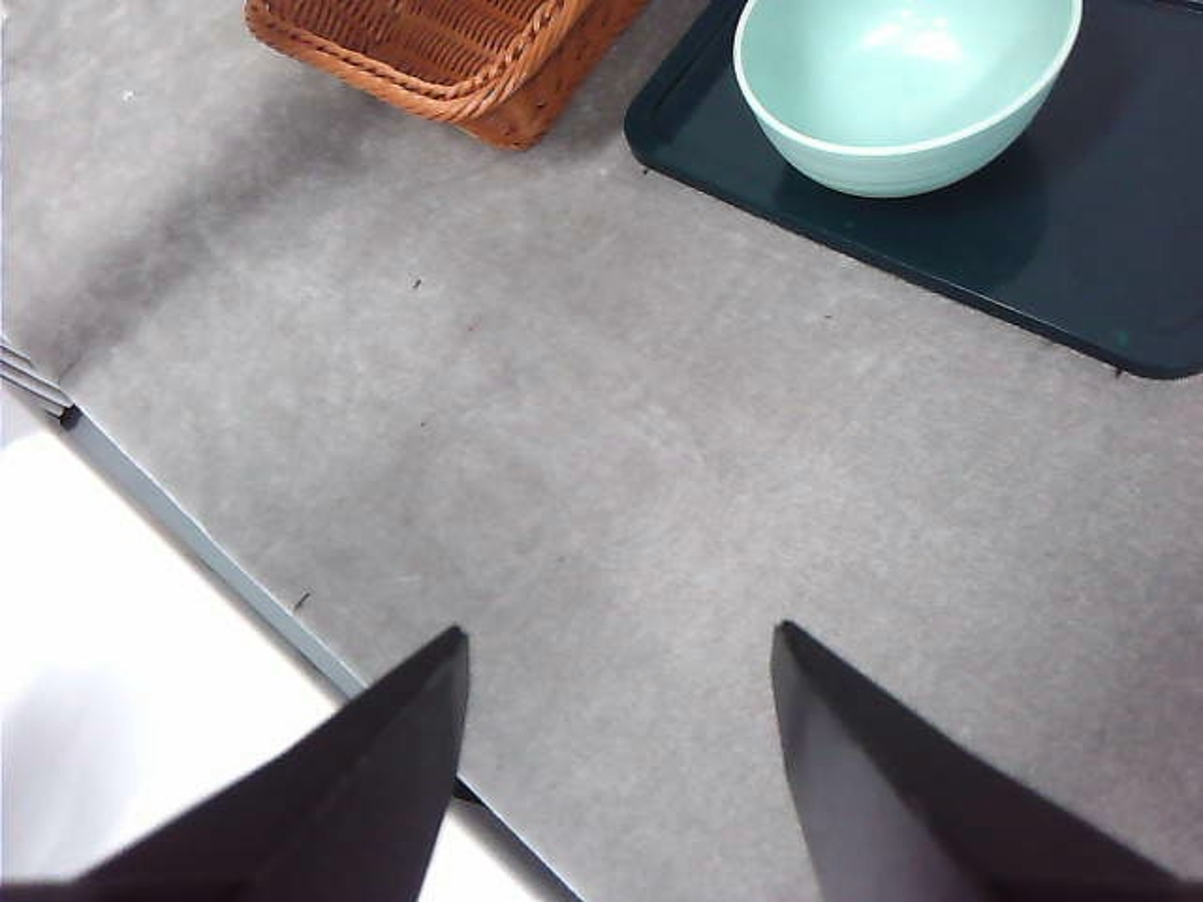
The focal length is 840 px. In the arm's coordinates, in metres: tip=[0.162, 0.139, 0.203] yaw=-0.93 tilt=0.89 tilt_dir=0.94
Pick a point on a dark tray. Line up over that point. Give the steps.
Dark tray: pixel (1091, 247)
Where the gripper would land: (806, 779)
Error right in the image ≈ 0.121 m
Error up in the image ≈ 0.179 m
Image right, in the arm's axes = (cos(yaw), sin(yaw)) = (cos(-0.93), sin(-0.93)) = (0.598, -0.802)
Image up, in the arm's axes = (-sin(yaw), cos(yaw)) = (0.802, 0.598)
Move = error right * image right + error up * image up = 0.121 * (0.598, -0.802) + 0.179 * (0.802, 0.598) = (0.216, 0.010) m
Target = tip + move = (0.162, 0.139) + (0.216, 0.010) = (0.378, 0.149) m
Distance to move = sqrt(0.216^2 + 0.010^2) = 0.216 m
Lined up before the move (within 0.02 m)? 0.216 >= 0.02, so no
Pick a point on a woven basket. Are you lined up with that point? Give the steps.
Woven basket: pixel (453, 53)
Where the gripper would land: (806, 779)
Error right in the image ≈ -0.148 m
Error up in the image ≈ 0.366 m
Image right, in the arm's axes = (cos(yaw), sin(yaw)) = (cos(-0.93), sin(-0.93)) = (0.598, -0.802)
Image up, in the arm's axes = (-sin(yaw), cos(yaw)) = (0.802, 0.598)
Move = error right * image right + error up * image up = -0.148 * (0.598, -0.802) + 0.366 * (0.802, 0.598) = (0.205, 0.338) m
Target = tip + move = (0.162, 0.139) + (0.205, 0.338) = (0.367, 0.477) m
Distance to move = sqrt(0.205^2 + 0.338^2) = 0.395 m
Lined up (within 0.02 m)? 0.395 >= 0.02, so no
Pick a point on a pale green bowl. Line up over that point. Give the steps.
Pale green bowl: pixel (903, 85)
Where the gripper would land: (806, 779)
Error right in the image ≈ 0.069 m
Error up in the image ≈ 0.274 m
Image right, in the arm's axes = (cos(yaw), sin(yaw)) = (cos(-0.93), sin(-0.93)) = (0.598, -0.802)
Image up, in the arm's axes = (-sin(yaw), cos(yaw)) = (0.802, 0.598)
Move = error right * image right + error up * image up = 0.069 * (0.598, -0.802) + 0.274 * (0.802, 0.598) = (0.261, 0.109) m
Target = tip + move = (0.162, 0.139) + (0.261, 0.109) = (0.423, 0.248) m
Distance to move = sqrt(0.261^2 + 0.109^2) = 0.283 m
Lined up before the move (within 0.02 m)? 0.283 >= 0.02, so no
